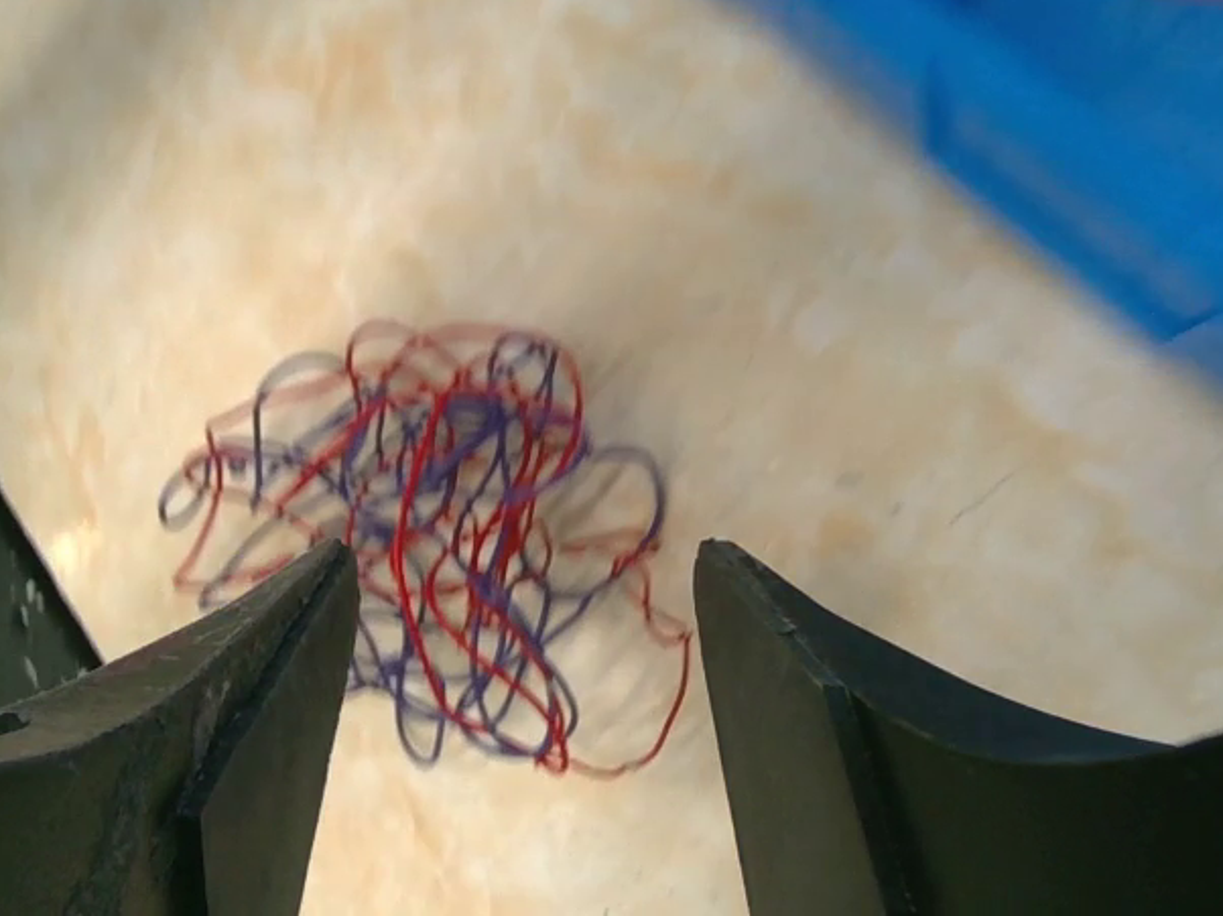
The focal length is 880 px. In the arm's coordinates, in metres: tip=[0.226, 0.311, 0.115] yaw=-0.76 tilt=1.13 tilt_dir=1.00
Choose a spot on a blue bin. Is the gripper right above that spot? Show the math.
Blue bin: pixel (1152, 88)
Going straight down, the gripper lands at: (668, 584)
Gap right in the picture: about 0.125 m
Gap up in the picture: about 0.113 m
Picture right, in the arm's axes = (cos(yaw), sin(yaw)) = (cos(-0.76), sin(-0.76)) = (0.725, -0.689)
Picture up, in the arm's axes = (-sin(yaw), cos(yaw)) = (0.689, 0.725)
Move = gap right * picture right + gap up * picture up = 0.125 * (0.725, -0.689) + 0.113 * (0.689, 0.725) = (0.168, -0.004) m
Goal = tip + move = (0.226, 0.311) + (0.168, -0.004) = (0.394, 0.307) m
Distance to move = sqrt(0.168^2 + (-0.004)^2) = 0.168 m
Lined up (within 0.02 m)? 0.168 >= 0.02, so no
